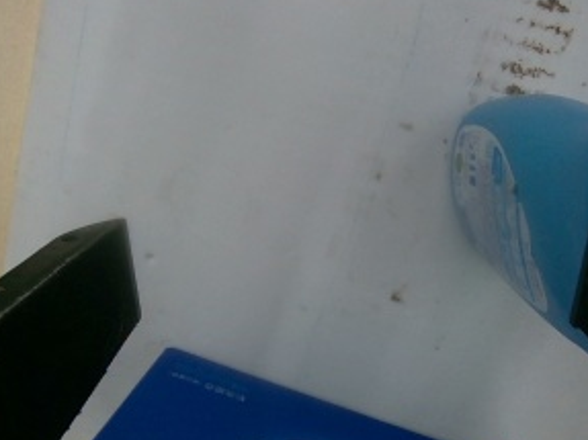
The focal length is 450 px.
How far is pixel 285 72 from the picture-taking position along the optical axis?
24.8 cm

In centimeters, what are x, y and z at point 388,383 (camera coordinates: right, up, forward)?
(6.1, -10.6, 28.6)

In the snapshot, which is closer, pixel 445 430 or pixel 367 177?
pixel 367 177

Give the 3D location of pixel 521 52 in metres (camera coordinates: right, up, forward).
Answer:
(0.121, 0.089, 0.231)

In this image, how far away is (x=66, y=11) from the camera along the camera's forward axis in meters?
0.254

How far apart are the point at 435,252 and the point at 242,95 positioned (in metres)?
0.145

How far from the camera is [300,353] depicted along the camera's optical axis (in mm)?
288

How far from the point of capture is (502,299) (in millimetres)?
264

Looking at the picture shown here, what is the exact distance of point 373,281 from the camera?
0.887 feet

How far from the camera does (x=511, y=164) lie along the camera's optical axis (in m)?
0.145

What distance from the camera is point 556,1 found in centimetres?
22.3

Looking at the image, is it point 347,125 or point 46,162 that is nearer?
point 347,125

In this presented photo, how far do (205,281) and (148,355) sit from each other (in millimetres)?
69

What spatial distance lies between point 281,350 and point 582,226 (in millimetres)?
227

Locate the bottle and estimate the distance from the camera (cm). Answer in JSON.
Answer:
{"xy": [574, 207], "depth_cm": 9.3}

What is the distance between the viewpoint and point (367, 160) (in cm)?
25.4

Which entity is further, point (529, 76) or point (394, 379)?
point (394, 379)

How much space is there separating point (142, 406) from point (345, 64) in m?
0.217
